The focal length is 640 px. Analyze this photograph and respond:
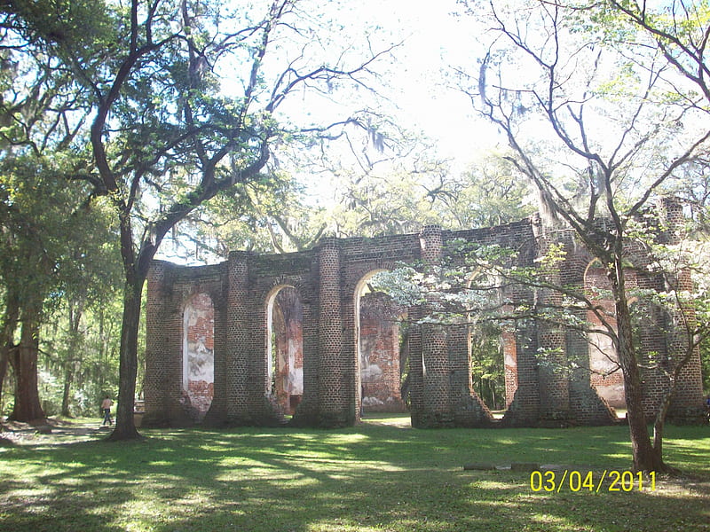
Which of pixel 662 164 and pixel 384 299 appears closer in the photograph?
pixel 662 164

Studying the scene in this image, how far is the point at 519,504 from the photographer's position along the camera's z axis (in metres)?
7.31

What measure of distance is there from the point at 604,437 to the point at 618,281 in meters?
6.58

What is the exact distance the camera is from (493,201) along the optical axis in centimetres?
2808

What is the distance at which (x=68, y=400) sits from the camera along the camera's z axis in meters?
30.9

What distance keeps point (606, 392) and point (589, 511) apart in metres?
19.1

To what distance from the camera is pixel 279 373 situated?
28.2 m

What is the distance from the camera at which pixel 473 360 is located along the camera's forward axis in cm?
2953

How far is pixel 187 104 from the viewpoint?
1631 centimetres

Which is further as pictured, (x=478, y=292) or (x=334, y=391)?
(x=334, y=391)

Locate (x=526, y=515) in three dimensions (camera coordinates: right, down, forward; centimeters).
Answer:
(181, 263, 676)

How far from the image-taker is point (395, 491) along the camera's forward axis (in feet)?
27.6

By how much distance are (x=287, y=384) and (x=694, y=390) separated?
661 inches

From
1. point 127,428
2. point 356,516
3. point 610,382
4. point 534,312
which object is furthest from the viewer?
point 610,382

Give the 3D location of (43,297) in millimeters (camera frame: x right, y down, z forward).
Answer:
(-5896, 595, 12133)

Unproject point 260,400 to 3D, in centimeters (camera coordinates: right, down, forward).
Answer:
(-305, 434, 2070)

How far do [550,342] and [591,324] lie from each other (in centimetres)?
730

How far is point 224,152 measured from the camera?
53.6 feet

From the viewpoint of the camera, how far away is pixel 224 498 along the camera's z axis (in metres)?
8.34

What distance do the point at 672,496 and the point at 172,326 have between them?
59.7ft

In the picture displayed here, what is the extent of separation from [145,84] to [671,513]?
1518 cm

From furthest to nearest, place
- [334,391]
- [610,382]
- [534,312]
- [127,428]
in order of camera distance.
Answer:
1. [610,382]
2. [334,391]
3. [127,428]
4. [534,312]
